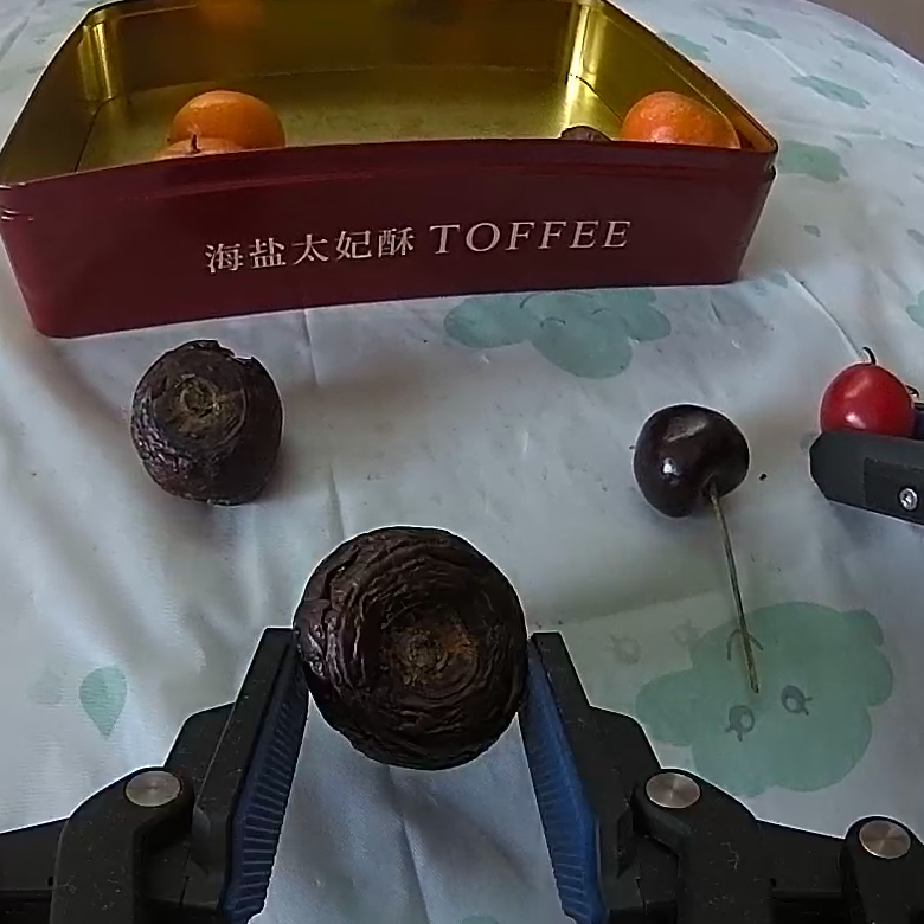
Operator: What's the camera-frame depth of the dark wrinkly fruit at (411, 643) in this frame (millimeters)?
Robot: 108 mm from the camera.
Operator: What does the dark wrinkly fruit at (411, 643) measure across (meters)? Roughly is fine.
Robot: 0.04 m
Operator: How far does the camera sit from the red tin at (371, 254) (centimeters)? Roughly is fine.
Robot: Around 20 cm.
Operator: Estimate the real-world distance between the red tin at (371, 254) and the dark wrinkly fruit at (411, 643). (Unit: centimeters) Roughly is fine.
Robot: approx 12 cm
